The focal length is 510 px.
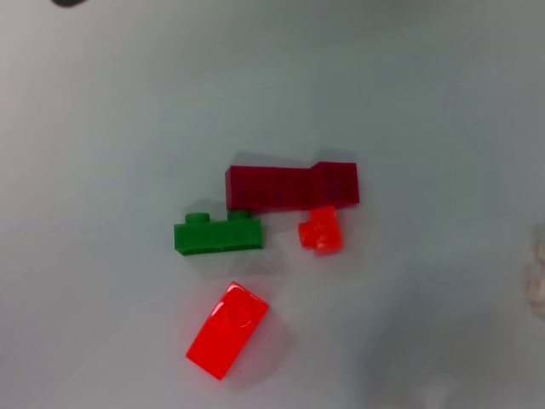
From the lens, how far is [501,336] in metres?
0.19

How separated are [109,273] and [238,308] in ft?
0.17

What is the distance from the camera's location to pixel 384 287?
0.19 m

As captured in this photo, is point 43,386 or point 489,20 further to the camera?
point 489,20

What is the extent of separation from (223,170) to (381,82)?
7.3cm

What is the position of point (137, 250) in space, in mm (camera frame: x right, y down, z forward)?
(-52, 16, 193)

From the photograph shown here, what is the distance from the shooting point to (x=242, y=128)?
0.665 feet

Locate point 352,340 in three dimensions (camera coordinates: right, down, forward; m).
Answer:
(0.027, 0.049, 0.189)

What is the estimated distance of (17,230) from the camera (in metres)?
0.19

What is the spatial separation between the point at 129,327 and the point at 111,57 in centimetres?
10.6

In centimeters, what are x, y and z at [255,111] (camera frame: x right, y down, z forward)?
(-0.9, -3.8, 20.4)

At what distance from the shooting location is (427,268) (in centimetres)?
19.5

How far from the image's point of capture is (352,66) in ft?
0.68

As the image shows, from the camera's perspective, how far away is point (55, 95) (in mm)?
204

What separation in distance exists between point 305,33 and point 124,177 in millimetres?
92

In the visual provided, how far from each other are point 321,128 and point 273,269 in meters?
0.06

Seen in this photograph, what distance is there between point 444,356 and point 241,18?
6.02 inches

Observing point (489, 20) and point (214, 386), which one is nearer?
point (214, 386)

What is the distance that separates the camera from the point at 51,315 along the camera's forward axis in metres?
0.19

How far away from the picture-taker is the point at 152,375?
0.18 metres
